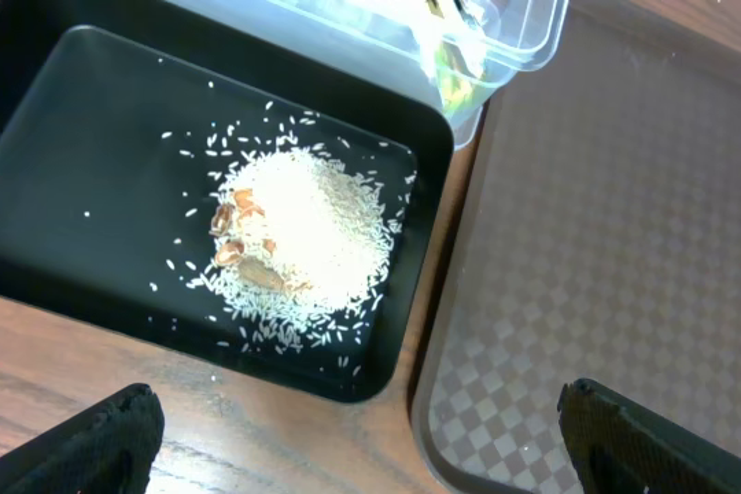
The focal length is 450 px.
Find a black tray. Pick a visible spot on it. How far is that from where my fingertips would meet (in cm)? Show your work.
Where the fingertips would meet: at (353, 406), depth ~ 9.5 cm
Black tray: at (59, 98), depth ~ 27.5 cm
Ahead = object depth - fingertip depth = 27.5 - 9.5 = 18.0 cm
Right of the fingertips ~ -18.5 cm
Down from the fingertips ~ -12.7 cm
Straight-line distance = sqrt(ahead**2 + right**2 + down**2) = sqrt(18.0**2 + (-18.5)**2 + (-12.7)**2) = 28.8 cm
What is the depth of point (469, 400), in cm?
28.0
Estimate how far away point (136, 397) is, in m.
0.09
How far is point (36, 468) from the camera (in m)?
0.06
